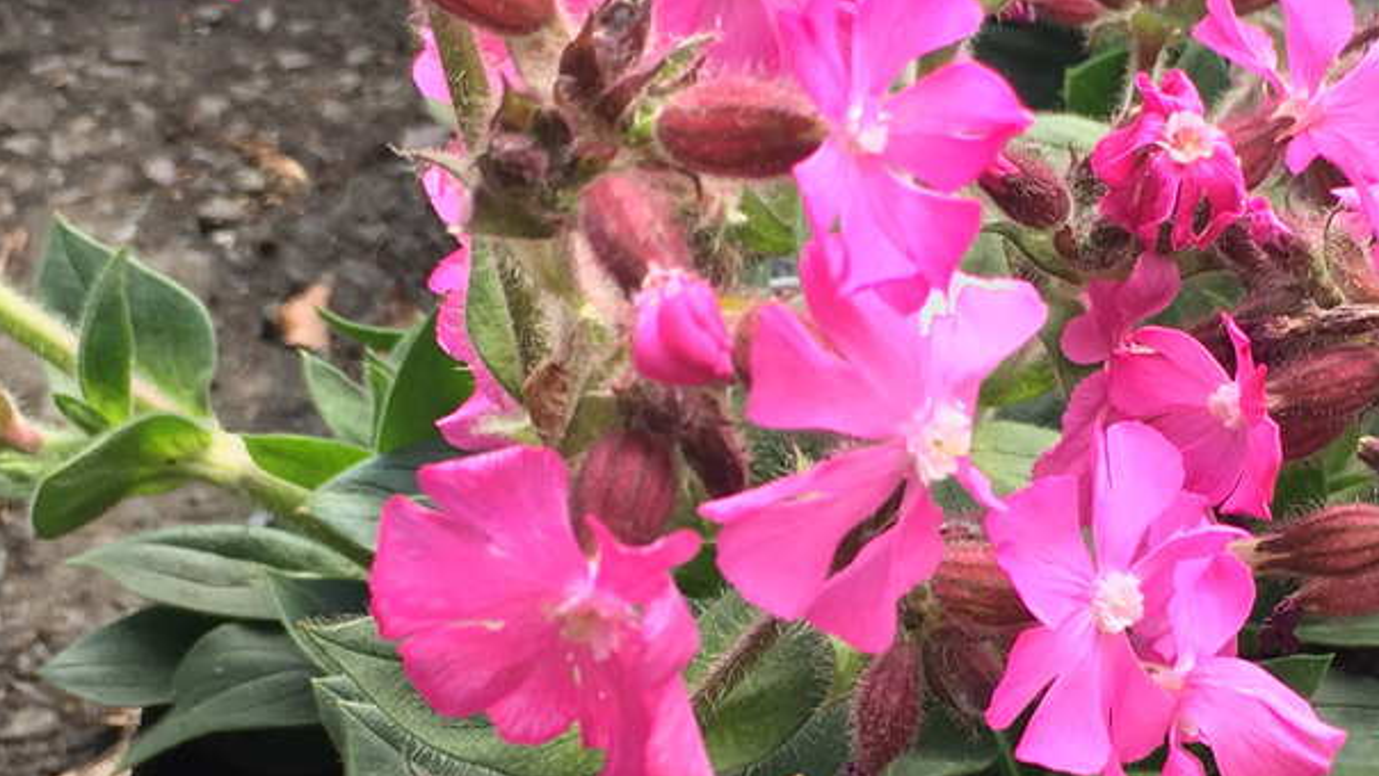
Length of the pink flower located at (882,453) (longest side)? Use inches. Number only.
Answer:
1.4
